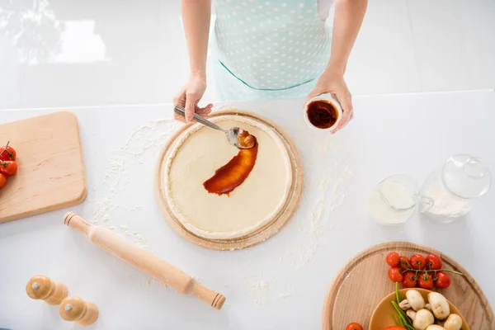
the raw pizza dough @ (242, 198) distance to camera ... 115.0 cm
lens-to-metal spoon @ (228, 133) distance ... 119.1 cm
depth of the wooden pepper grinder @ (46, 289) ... 103.3 cm
